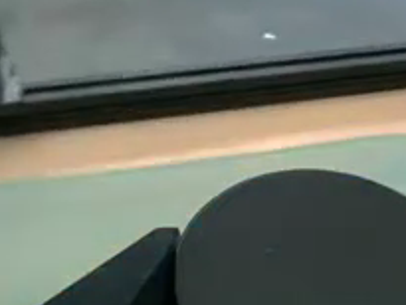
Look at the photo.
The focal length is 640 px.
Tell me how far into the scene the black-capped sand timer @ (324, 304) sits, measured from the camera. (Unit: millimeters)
91 millimeters
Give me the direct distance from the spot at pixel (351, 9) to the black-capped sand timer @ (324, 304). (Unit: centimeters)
230.7 centimeters
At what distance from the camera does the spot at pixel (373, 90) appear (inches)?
14.2 inches
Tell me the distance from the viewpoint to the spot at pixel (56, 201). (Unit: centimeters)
21.2 centimeters
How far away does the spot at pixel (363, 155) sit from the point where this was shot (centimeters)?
21.8 centimeters
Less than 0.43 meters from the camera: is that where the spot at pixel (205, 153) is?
Yes
